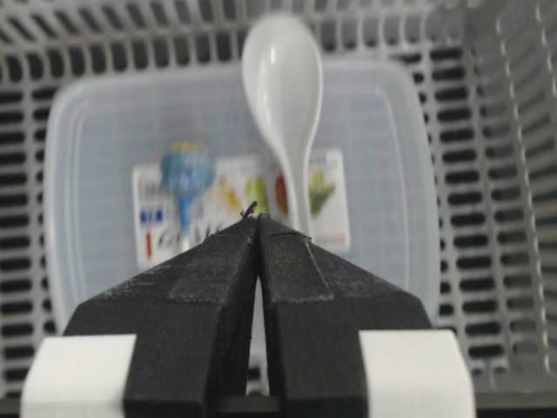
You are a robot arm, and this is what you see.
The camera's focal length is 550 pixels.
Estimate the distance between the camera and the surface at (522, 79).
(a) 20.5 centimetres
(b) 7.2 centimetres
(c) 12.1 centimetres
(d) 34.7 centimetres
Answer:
d
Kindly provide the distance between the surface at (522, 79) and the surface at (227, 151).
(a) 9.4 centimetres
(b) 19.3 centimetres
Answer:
b
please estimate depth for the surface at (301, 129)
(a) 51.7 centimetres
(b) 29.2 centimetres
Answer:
b
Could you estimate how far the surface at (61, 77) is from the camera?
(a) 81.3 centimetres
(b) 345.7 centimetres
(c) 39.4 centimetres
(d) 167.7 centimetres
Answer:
c
